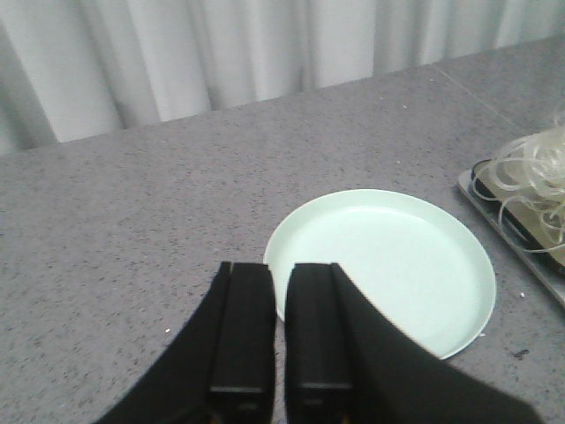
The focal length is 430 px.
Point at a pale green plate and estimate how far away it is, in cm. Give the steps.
Location: (417, 262)
Opposite edges: (270, 238), (495, 294)
Apparent size = √((495 − 270)² + (294 − 238)²) = 232 px
Physical size ≈ 18.3 cm
Depth = focal length × physical size ÷ apparent size = 430 × 18.3 ÷ 232 = 33.9 cm
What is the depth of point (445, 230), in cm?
38.6
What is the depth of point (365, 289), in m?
0.358
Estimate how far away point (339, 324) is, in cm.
9.0
